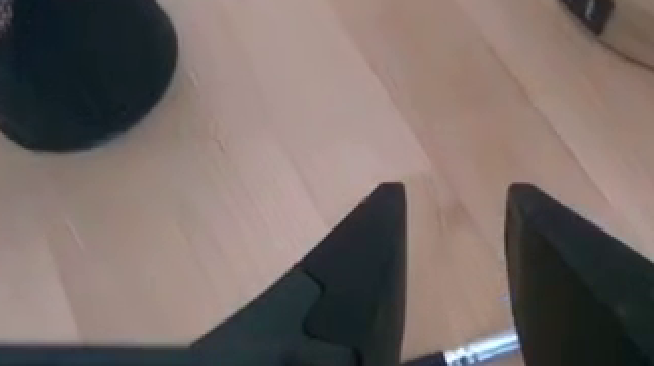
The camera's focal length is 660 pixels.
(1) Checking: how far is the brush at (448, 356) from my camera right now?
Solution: Estimated at 22.2 cm.
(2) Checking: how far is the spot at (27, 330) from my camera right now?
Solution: Estimated at 24.9 cm.
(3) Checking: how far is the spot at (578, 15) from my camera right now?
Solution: Estimated at 25.9 cm.
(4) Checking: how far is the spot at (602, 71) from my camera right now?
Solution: Estimated at 25.7 cm.
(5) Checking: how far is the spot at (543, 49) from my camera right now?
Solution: Estimated at 26.4 cm.
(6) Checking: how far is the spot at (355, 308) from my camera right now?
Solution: Estimated at 6.7 cm.
